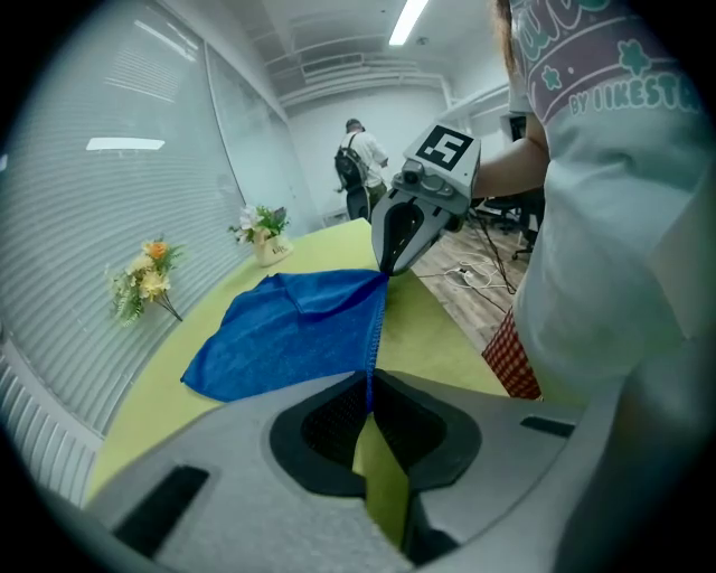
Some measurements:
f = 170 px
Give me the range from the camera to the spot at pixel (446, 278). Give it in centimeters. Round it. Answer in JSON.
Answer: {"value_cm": 157}
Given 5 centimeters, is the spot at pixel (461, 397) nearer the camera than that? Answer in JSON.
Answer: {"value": false}
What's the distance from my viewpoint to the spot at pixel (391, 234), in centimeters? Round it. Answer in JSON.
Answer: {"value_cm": 21}
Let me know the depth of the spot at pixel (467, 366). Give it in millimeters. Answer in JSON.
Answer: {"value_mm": 111}
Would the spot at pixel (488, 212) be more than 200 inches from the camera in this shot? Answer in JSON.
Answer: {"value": false}
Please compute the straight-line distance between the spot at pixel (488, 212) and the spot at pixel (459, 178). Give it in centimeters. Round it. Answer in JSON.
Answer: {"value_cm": 329}
